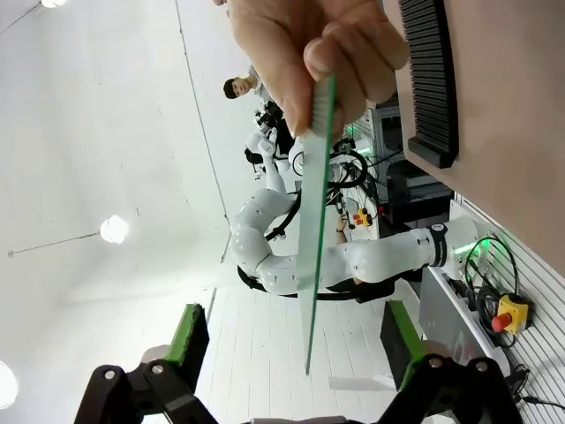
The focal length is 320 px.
Q1. Compute the depth difference, the spot at pixel column 86, row 92 minus the spot at pixel column 236, row 359. (in m)
A1. 1.14

Q2. distance from camera to the spot at pixel column 111, row 328 (m)?
A2. 3.85

Q3. How far does the camera sit from the spot at pixel column 92, row 35 (m)?
A3. 3.91

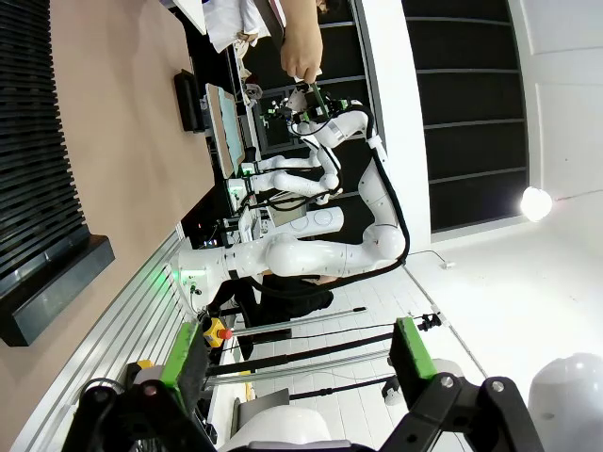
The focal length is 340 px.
Q4. Compute the depth difference, the spot at pixel column 416, row 280 minus the spot at pixel column 73, row 247. (in m)
A4. 4.40

Q5. distance from camera to the spot at pixel column 511, row 240 (m)?
A5. 5.04

Q6. How far does the camera sit from the spot at pixel column 361, row 83 (m)?
A6. 4.84

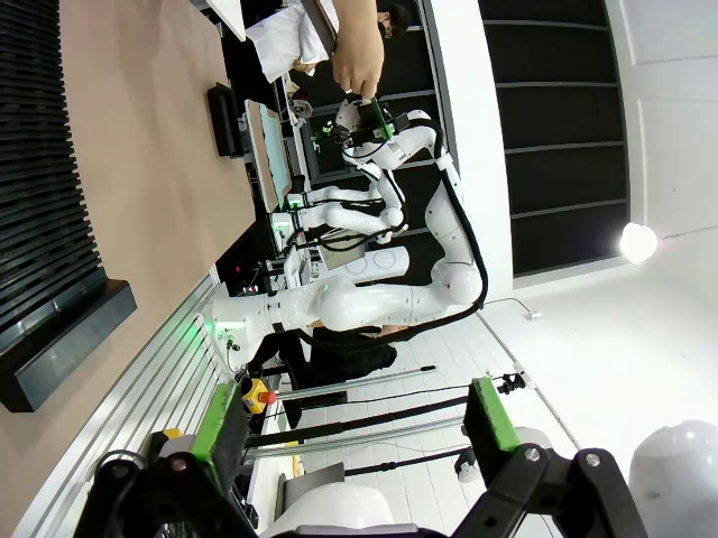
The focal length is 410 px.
Q7. Compute the depth difference, the spot at pixel column 192, row 408 minus the spot at pixel column 28, row 286. (in m)
A7. 0.58

Q8. distance from camera to the spot at pixel column 401, row 57 (m)?
A8. 4.63

Q9. How far does the camera sit from the spot at pixel column 512, row 91 (m)?
A9. 4.74

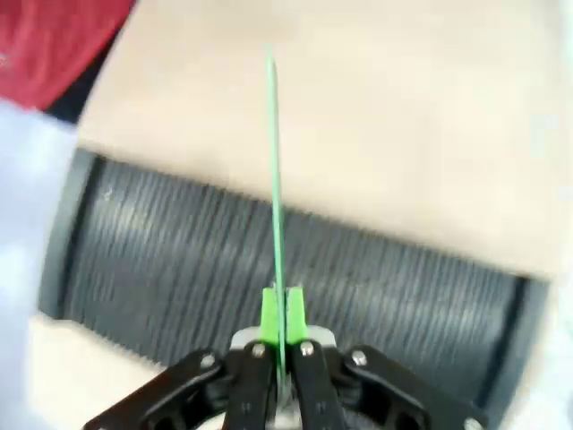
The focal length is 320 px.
Q10. distance from camera to the spot at pixel column 253, row 363 (m)?
A10. 0.10

Q11. How far does the camera sit from the spot at pixel column 246, row 44 (m)?
A11. 0.32

